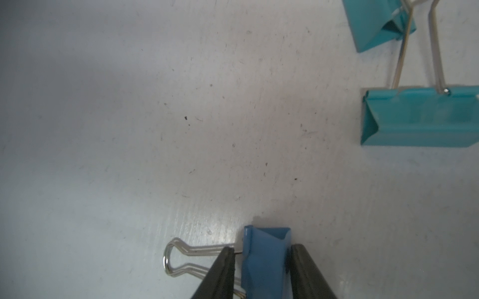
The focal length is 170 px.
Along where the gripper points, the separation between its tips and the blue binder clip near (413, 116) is 0.7 inches.
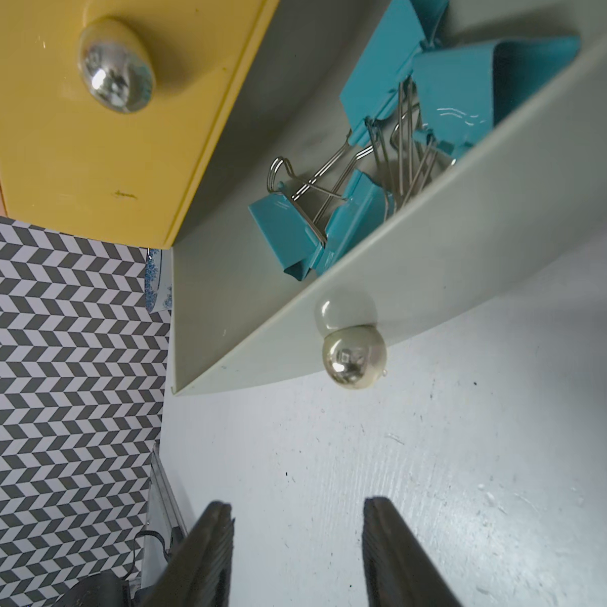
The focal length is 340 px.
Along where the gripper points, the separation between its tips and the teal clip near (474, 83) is 1.6 inches.
